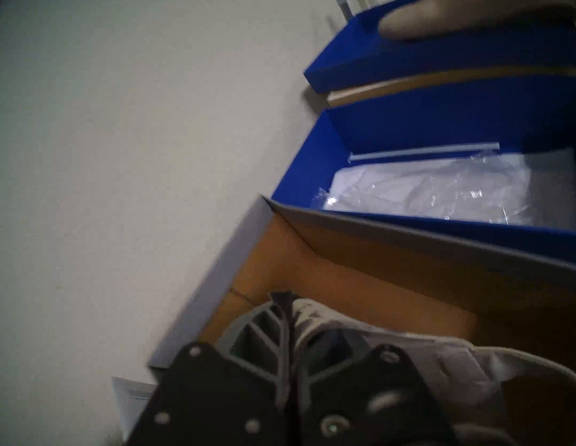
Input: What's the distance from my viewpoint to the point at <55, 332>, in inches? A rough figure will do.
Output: I'd estimate 7 inches.
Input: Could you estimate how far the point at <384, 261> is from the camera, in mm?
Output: About 204 millimeters.
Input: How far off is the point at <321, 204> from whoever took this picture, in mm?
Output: 336 millimeters from the camera.
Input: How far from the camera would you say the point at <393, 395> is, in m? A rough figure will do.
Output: That's 0.06 meters.
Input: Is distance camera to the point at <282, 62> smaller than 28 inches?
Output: yes
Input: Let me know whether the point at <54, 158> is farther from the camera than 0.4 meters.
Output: no
